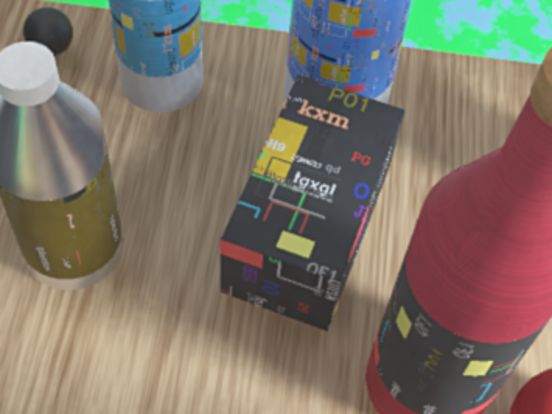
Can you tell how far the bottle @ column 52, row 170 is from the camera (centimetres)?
49.6
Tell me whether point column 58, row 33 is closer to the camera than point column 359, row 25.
nope
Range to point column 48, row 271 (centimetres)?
58.7
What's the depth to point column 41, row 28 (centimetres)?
67.3
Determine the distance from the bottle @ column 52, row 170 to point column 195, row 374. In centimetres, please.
16.3
